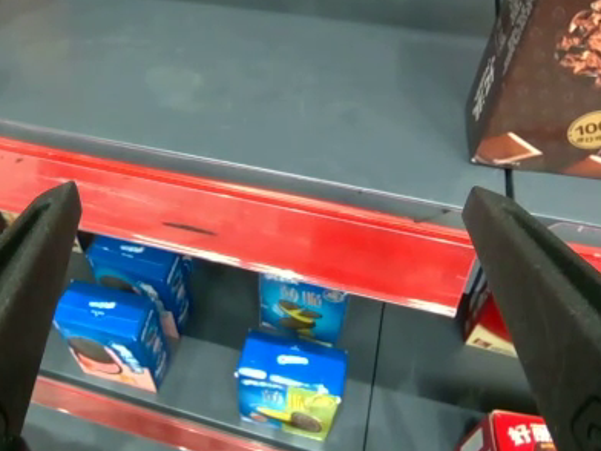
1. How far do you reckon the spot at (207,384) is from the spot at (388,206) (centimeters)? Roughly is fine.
42cm
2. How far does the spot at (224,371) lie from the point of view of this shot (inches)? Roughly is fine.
23in
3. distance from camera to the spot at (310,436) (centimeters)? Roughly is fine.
53cm
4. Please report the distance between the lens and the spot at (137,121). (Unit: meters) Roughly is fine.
0.25m
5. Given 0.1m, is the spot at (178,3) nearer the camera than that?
no
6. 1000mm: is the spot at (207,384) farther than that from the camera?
no
